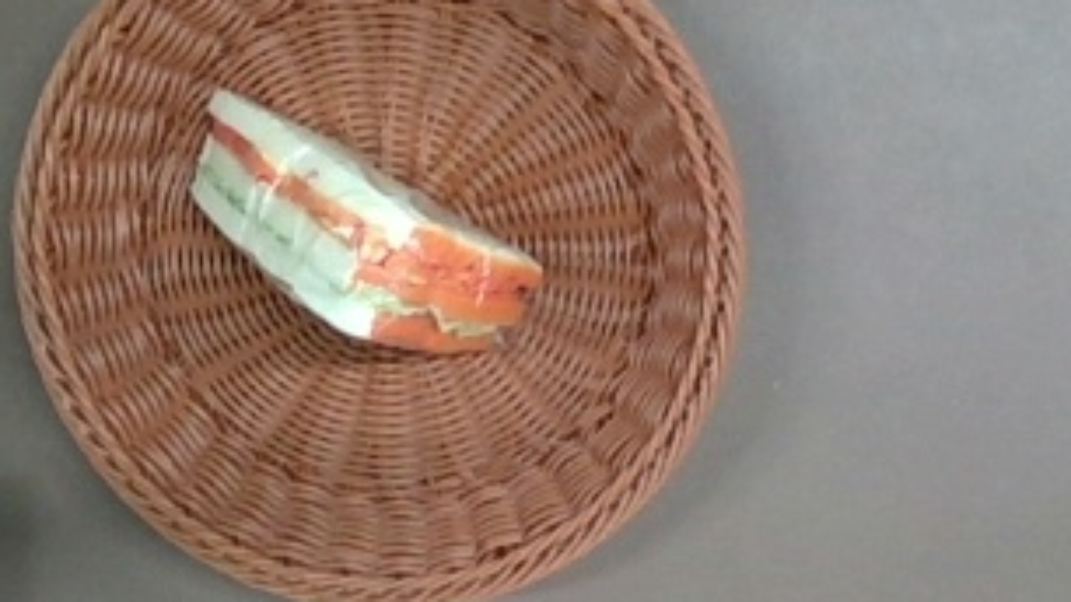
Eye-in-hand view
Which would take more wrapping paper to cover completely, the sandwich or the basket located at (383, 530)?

the basket

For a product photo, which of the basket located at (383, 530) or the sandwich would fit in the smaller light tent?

the sandwich

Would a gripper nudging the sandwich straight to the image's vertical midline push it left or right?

right

